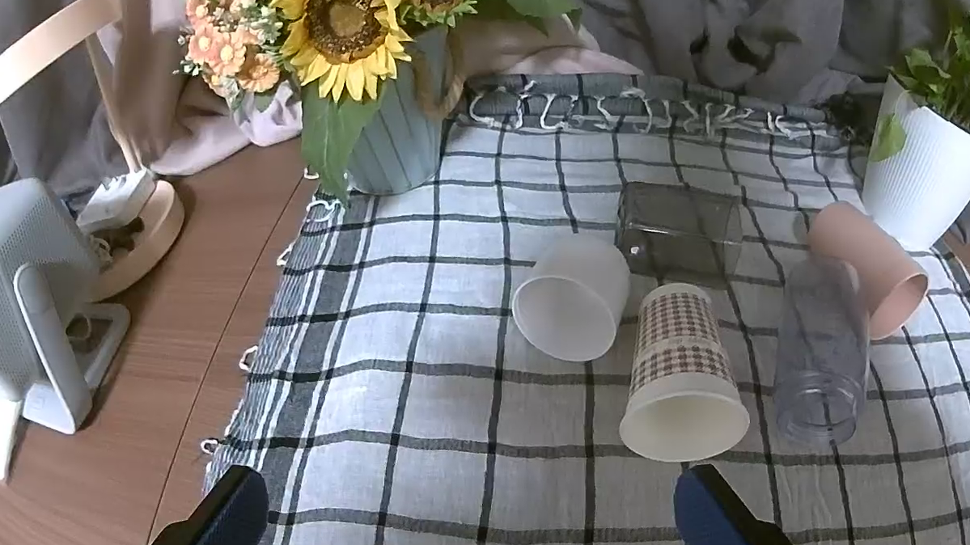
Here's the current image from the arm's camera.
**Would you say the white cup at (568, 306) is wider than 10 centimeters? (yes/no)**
No.

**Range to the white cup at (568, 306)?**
I'd say 30.1 centimeters.

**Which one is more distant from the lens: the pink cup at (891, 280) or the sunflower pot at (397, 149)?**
The sunflower pot is further.

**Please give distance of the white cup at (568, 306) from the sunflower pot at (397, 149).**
I get 23.2 centimeters.

